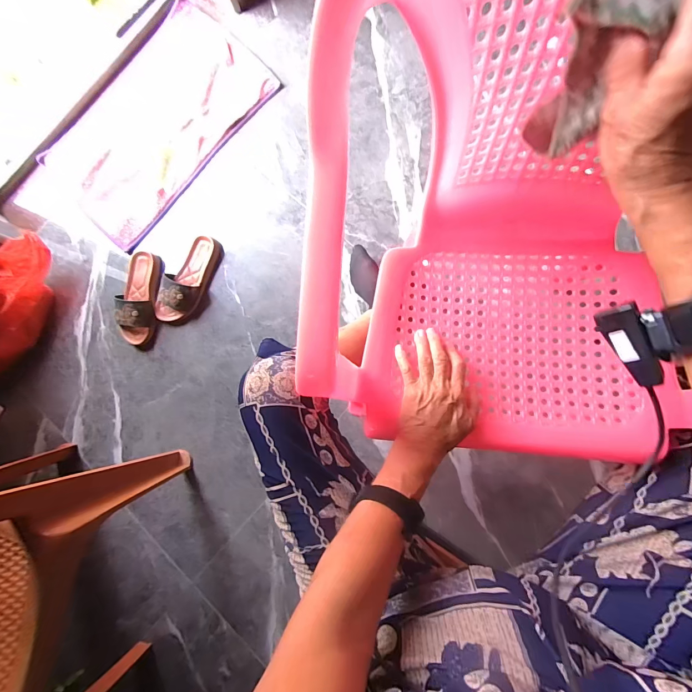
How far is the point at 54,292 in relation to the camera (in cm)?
90.3

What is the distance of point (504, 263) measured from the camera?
1.580ft

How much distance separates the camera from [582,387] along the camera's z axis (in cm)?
44.7

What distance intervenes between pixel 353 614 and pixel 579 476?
0.647 meters

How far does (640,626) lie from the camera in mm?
366

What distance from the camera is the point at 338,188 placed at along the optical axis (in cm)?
30.4

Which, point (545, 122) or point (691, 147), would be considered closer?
point (691, 147)

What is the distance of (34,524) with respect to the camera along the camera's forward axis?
541 millimetres

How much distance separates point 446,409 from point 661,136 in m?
0.295

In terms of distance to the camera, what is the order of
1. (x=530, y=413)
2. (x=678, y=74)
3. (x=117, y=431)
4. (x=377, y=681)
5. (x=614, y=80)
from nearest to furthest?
(x=678, y=74)
(x=614, y=80)
(x=377, y=681)
(x=530, y=413)
(x=117, y=431)

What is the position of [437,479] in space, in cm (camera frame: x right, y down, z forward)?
(19.3, 28.1, 74.1)

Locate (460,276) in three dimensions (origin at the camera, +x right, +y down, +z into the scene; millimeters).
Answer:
(159, -96, 488)

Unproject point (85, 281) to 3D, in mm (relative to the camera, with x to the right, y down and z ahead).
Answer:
(-655, -161, 893)

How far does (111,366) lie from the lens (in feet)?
2.827

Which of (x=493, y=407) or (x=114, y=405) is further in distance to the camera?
(x=114, y=405)

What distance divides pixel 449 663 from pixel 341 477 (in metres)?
0.199

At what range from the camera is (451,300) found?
487 mm

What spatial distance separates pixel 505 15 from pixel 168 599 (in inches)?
45.32

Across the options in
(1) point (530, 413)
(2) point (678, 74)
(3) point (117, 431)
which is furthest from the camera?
(3) point (117, 431)

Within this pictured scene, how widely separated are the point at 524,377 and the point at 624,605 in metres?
0.261

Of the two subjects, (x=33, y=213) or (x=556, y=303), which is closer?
(x=556, y=303)

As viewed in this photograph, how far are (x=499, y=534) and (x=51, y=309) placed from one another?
46.35 inches

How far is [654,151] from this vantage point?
23.3 cm
